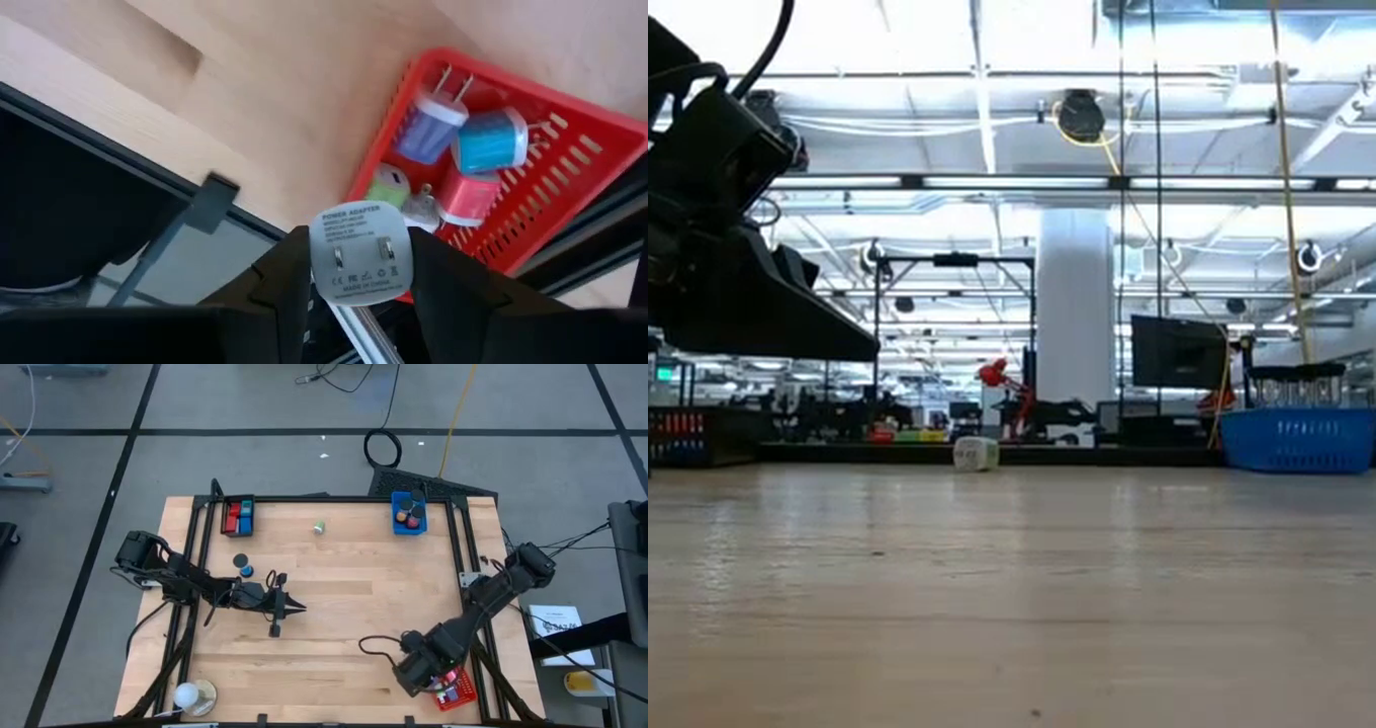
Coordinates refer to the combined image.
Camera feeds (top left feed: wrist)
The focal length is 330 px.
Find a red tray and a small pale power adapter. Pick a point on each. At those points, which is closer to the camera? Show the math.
Red tray: at (567, 192), depth ≈ 17.3 cm
Small pale power adapter: at (361, 252), depth ≈ 9.6 cm
Depths: 9.6 < 17.3
Closer to the camera: small pale power adapter
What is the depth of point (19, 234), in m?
0.288
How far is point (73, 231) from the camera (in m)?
0.284
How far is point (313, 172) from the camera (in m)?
0.231
